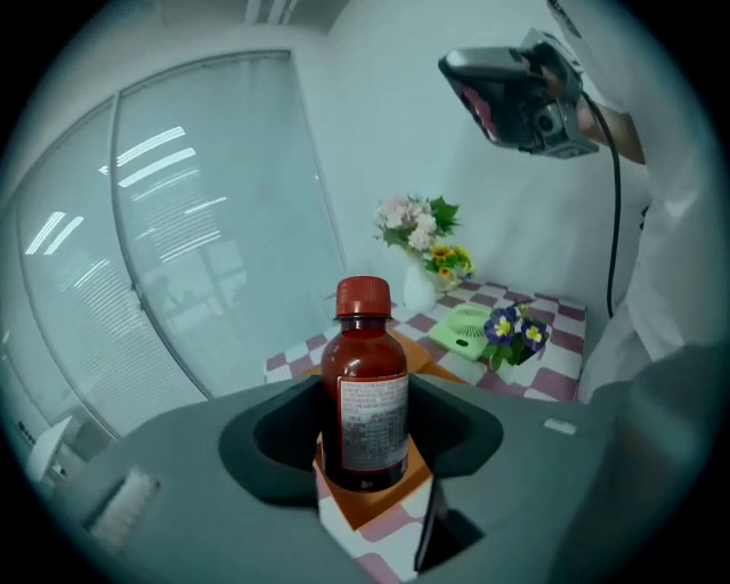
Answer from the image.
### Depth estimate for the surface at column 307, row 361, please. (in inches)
17.7 inches.

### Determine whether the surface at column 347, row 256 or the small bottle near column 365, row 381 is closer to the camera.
The small bottle near column 365, row 381.

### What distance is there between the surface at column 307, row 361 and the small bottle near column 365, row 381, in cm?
44.1 centimetres.

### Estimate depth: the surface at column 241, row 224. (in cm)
68.6 centimetres.

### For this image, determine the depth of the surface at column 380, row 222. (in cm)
40.2 centimetres.

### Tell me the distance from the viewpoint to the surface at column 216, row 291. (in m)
0.682 metres.

